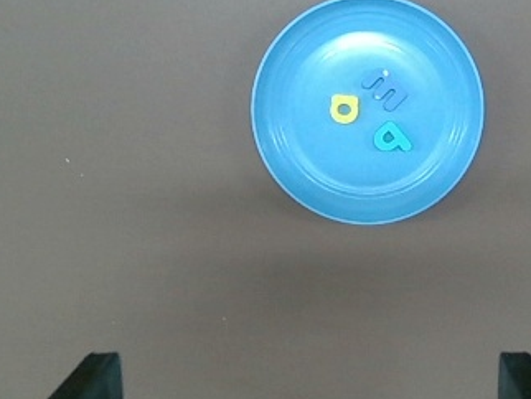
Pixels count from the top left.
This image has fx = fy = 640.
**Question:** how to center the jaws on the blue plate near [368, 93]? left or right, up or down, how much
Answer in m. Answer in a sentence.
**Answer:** Shift 0.023 meters right and 0.056 meters up.

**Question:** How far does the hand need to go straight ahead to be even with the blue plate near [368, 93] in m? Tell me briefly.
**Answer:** 0.398 meters ahead.

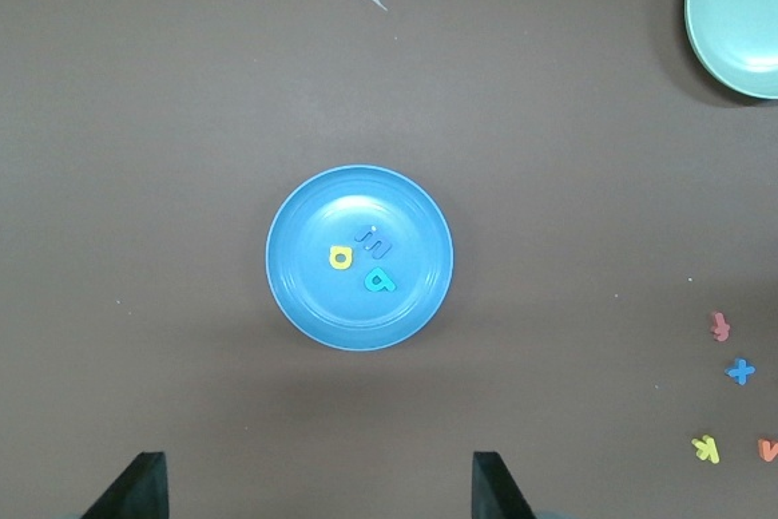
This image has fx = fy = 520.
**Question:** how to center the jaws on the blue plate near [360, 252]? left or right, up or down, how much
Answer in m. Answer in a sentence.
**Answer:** Shift 0.016 meters right and 0.044 meters up.

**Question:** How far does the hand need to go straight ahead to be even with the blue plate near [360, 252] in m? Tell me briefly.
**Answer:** 0.401 meters ahead.

